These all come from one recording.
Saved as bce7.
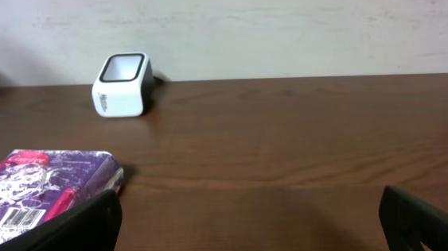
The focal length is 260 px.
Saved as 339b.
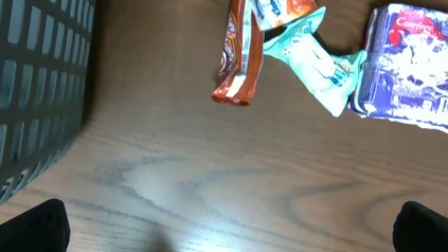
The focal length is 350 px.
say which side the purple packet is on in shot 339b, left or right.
right

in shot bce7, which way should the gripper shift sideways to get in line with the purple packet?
left

